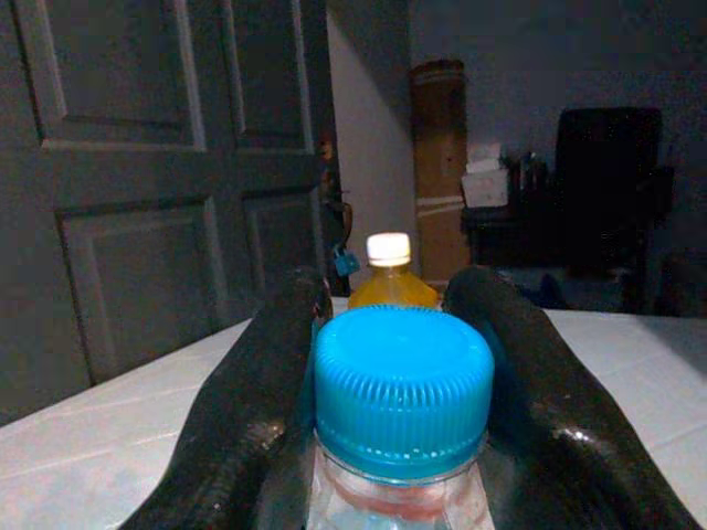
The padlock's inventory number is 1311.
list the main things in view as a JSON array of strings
["bottle with blue cap", "bottle with white cap", "black gripper fingers", "white table surface", "paneled door", "blue padlock", "tall brown cardboard-like object", "dark chair"]
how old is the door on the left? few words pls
Can't tell from the photo.
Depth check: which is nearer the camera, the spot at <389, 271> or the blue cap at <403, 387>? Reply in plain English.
Of the spot at <389, 271> and the blue cap at <403, 387>, the lower depth value goes to the blue cap.
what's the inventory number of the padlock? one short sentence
The padlock's inventory number is 1311.
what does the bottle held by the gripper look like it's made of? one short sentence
It looks like clear plastic.
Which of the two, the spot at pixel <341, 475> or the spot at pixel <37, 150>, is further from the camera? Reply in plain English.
Of the spot at pixel <341, 475> and the spot at pixel <37, 150>, the more remote from the camera is the spot at pixel <37, 150>.
